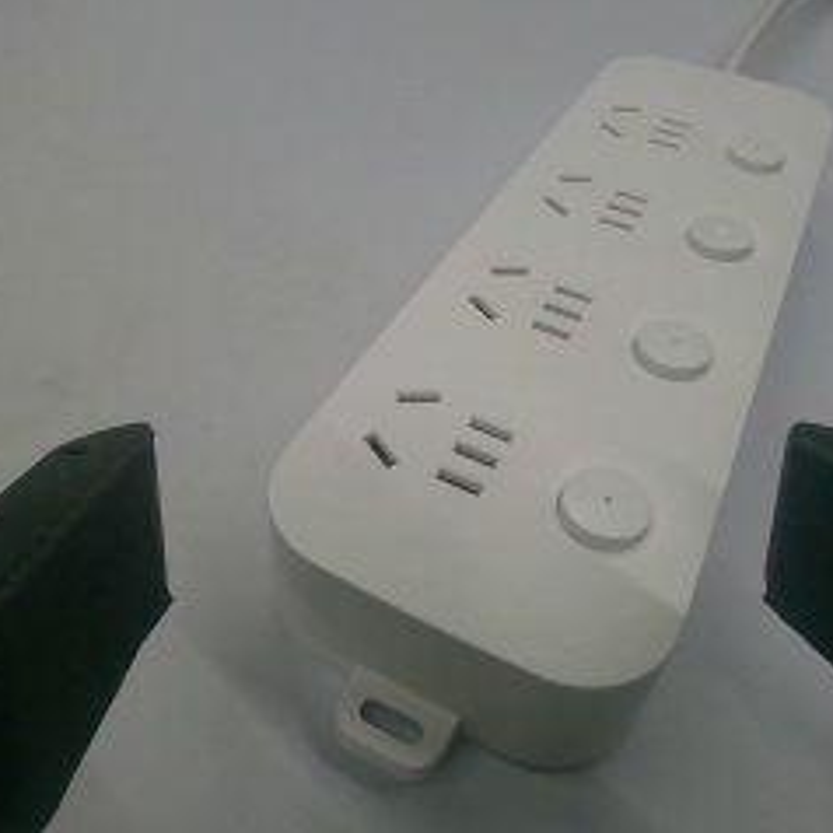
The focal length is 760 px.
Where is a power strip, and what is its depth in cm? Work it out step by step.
Location: (498, 484)
Endpoints: (362, 362), (727, 473)
Apparent size = √((727 − 362)² + (473 − 362)²) = 382 px
Real size ≈ 6.5 cm
Distance = focal length × real size ÷ apparent size = 760 × 6.5 ÷ 382 = 12.9 cm
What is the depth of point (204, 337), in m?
0.188
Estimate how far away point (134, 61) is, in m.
0.288
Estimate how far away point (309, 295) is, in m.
0.200
